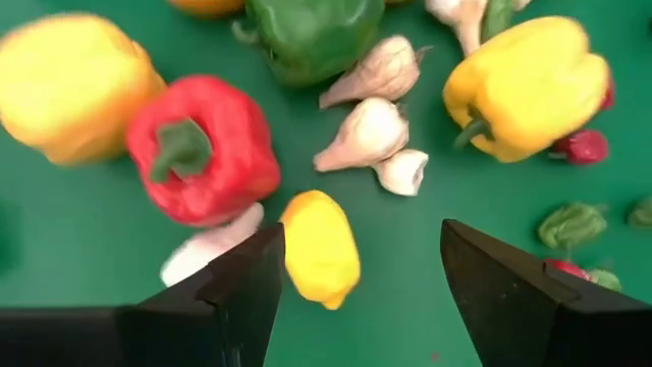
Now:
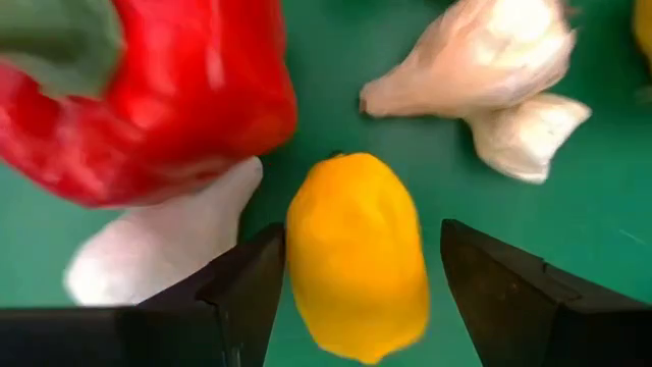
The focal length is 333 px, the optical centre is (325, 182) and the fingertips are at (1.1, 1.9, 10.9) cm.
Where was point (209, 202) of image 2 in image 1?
[238, 224]
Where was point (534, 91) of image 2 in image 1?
[394, 149]
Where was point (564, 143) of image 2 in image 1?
[418, 173]
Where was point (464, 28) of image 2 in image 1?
[355, 124]
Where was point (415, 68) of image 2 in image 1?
[338, 144]
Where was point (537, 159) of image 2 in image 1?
[407, 183]
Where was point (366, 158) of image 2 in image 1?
[317, 190]
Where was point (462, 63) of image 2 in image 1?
[356, 140]
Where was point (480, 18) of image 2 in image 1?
[361, 119]
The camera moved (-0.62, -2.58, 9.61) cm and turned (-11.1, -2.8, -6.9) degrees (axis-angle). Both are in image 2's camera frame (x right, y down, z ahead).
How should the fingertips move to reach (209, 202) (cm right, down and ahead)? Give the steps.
Same point in image 1: (238, 224)
Lens distortion: small
With the camera's turn undone = (238, 224) rotated by (11.1, 2.8, 6.9) degrees = (255, 150)
Shift in y = 150 - 202 = -52 px
Pixels from centre = 150 - 182 = -32 px
Depth = (focal length · move down - pixels from centre · move ahead) / shift = (333 · (-2.58) - (-32) · 9.61) / (-52) = (-859.14 - (-307.52)) / (-52) = -551.62 / (-52) = 10.6 cm
Right of the camera = (x - centre x) · depth / focal length = (209 - 325) · 10.6 / 333 = -3.7 cm
Down from the camera = (y - centre y) · depth / focal length = (202 - 182) · 10.6 / 333 = 0.6 cm
Offset = (right, down, depth) - fingertips = (-3.7, 0.6, 10.6) - (1.1, 1.9, 10.9) = (-4.8, -1.3, -0.3) cm
Would closing now pinch that exact spot? maybe
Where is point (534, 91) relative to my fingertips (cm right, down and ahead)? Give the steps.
Same point in image 1: (394, 149)
Lens distortion: small
With the camera's turn undone = (394, 149) rotated by (11.1, 2.8, 6.9) degrees = (422, 91)
Shift in x = 422 - 534 = -112 px
Pixels from centre = 422 - 325 = 97 px
Depth = (focal length · move right - pixels from centre · move ahead) / shift = (333 · (-0.62) - 97 · 9.61) / (-112) = (-206.46 - 932.17) / (-112) = -1138.63 / (-112) = 10.2 cm
Right of the camera = (x - centre x) · depth / focal length = (534 - 325) · 10.2 / 333 = 6.4 cm
Down from the camera = (y - centre y) · depth / focal length = (91 - 182) · 10.2 / 333 = -2.8 cm
Offset = (right, down, depth) - fingertips = (6.4, -2.8, 10.2) - (1.1, 1.9, 10.9) = (5.3, -4.7, -0.7) cm
Would closing now pinch that exact spot? no
